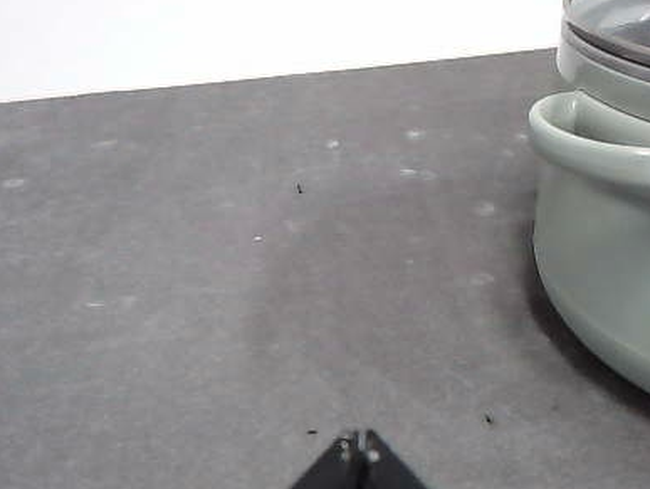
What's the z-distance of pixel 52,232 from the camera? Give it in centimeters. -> 49.8 cm
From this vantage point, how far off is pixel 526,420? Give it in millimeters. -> 301 mm
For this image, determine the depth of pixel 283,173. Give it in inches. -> 21.6 in
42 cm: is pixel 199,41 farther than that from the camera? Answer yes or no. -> yes
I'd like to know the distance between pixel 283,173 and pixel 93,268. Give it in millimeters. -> 157 mm
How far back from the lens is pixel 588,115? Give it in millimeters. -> 269 mm
